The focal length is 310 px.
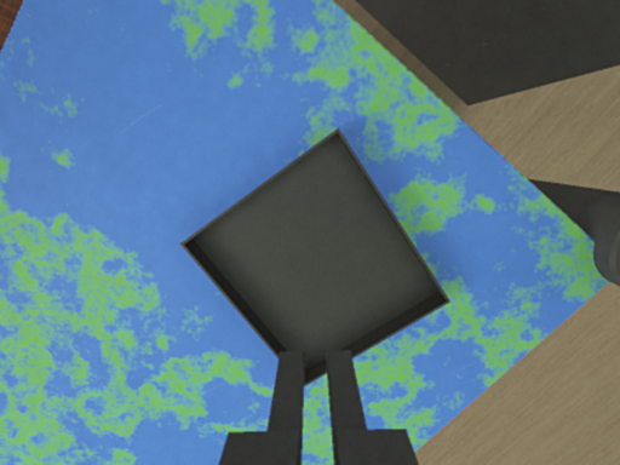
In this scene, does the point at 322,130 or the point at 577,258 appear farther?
the point at 577,258

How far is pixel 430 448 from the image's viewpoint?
1.42 metres

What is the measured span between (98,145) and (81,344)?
215 mm

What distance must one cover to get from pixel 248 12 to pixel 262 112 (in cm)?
7.5

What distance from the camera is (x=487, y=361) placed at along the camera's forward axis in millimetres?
334

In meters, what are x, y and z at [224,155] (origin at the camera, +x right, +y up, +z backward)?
(-0.077, 0.070, -0.277)

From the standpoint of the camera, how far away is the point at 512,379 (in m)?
1.31

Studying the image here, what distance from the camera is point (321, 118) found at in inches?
10.56

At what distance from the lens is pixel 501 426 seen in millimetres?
1382

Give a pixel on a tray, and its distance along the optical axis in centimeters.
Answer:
[317, 259], 30.0 centimeters

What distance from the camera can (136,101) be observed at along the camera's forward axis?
266 millimetres

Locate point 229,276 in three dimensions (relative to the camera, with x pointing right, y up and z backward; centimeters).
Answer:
(-8.0, -4.4, -30.6)

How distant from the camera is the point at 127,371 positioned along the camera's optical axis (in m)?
0.34

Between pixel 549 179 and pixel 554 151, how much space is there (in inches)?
3.77

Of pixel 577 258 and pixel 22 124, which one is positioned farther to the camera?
pixel 577 258

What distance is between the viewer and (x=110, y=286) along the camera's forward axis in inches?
12.32

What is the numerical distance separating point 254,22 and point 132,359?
35.5 centimetres

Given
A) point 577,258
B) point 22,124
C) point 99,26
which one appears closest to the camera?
point 99,26
